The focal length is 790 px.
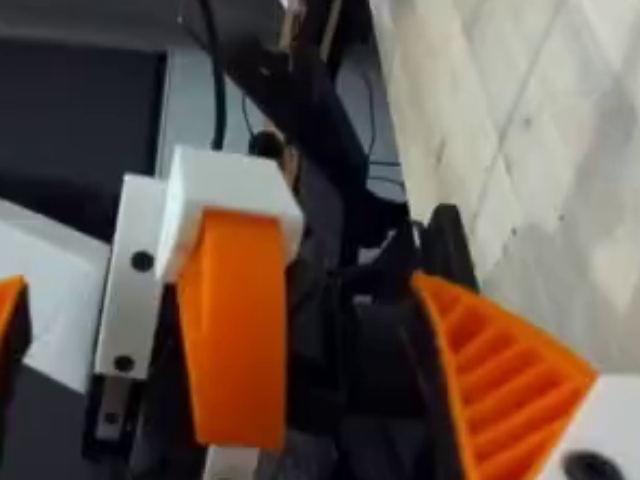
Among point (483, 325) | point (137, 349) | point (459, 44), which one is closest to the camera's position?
point (483, 325)

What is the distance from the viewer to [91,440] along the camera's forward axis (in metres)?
0.30

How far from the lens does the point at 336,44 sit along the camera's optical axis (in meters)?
1.52

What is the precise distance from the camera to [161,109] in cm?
338.6

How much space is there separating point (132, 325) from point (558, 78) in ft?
0.77

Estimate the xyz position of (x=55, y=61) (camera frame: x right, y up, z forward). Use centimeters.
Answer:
(-116.9, 79.3, 337.9)

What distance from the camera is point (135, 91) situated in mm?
3377

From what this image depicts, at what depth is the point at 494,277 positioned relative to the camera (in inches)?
17.20

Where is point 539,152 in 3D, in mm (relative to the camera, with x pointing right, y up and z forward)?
(103, 42, 401)

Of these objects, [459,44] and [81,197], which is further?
[459,44]

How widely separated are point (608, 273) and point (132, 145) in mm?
3008

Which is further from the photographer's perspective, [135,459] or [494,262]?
[494,262]

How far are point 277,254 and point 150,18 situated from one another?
10.844 ft

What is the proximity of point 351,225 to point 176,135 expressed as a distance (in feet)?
8.86

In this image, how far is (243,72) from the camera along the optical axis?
80.0cm

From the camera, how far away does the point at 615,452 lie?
12.5 centimetres

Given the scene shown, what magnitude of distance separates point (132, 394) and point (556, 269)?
0.649 feet

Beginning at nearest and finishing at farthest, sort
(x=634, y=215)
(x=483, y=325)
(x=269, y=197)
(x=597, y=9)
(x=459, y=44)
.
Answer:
(x=483, y=325), (x=269, y=197), (x=634, y=215), (x=597, y=9), (x=459, y=44)

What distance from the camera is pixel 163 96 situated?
3.44m

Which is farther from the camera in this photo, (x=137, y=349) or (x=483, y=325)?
(x=137, y=349)

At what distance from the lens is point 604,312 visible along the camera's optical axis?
1.093 feet

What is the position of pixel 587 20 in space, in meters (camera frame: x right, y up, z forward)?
(0.114, 0.096, 0.369)
